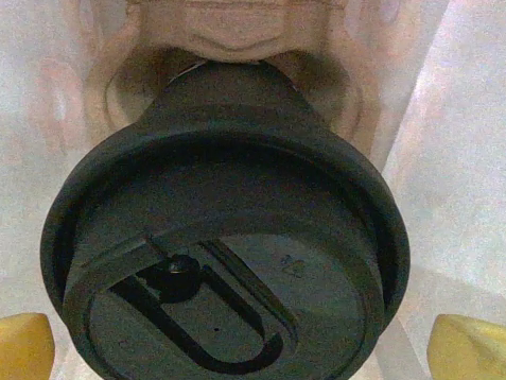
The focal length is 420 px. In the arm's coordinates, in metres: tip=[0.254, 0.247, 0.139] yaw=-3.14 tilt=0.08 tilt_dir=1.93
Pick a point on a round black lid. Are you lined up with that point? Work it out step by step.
Round black lid: at (196, 226)
Where the gripper would land: (241, 321)
Offset right in the image ≈ -0.009 m
Offset up in the image ≈ 0.030 m
Image right, in the arm's axes = (cos(yaw), sin(yaw)) = (cos(-3.14), sin(-3.14)) = (-1.000, -0.002)
Image up, in the arm's axes = (-sin(yaw), cos(yaw)) = (0.002, -1.000)
Move = offset right × image right + offset up × image up = -0.009 × (-1.000, -0.002) + 0.030 × (0.002, -1.000) = (0.009, -0.030) m
Target = tip + move = (0.254, 0.247) + (0.009, -0.030) = (0.263, 0.217) m
Length of the move = √(0.009² + (-0.030)²) = 0.031 m
Lined up (within 0.02 m)? 0.031 ≥ 0.02, so no
